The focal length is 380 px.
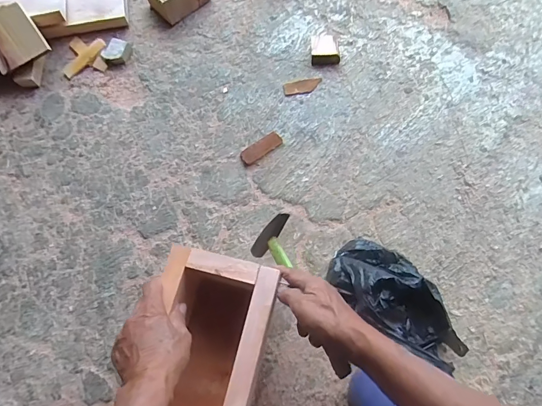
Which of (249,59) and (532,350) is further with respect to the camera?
(249,59)

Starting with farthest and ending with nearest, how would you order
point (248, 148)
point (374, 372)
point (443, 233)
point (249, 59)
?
point (249, 59)
point (248, 148)
point (443, 233)
point (374, 372)

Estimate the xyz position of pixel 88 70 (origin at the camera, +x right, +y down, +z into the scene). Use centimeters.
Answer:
(-41.2, -30.0, 86.9)

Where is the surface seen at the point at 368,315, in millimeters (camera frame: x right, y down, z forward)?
(149, 172, 575)

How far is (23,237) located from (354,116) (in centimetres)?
68.9

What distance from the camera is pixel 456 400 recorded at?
1.150 feet

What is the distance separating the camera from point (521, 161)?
718 millimetres

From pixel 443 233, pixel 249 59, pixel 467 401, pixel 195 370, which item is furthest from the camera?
pixel 249 59

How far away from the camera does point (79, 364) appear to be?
0.65 m

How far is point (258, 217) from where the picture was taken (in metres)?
0.72

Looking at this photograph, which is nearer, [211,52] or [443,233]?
[443,233]

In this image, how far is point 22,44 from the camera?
2.647ft

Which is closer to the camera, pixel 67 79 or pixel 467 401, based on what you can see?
pixel 467 401

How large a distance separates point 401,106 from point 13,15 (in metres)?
0.82

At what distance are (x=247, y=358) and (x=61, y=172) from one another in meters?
0.56

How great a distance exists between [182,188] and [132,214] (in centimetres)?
10.7

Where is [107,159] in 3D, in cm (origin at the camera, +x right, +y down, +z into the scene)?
(-33.3, -8.8, 78.2)

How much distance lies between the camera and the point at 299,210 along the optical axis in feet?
2.34

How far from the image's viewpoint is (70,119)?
820 mm

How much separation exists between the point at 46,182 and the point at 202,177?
0.32 m

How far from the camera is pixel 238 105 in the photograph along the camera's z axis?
0.80 meters

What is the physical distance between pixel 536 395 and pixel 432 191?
14.31 inches

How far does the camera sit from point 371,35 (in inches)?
33.13
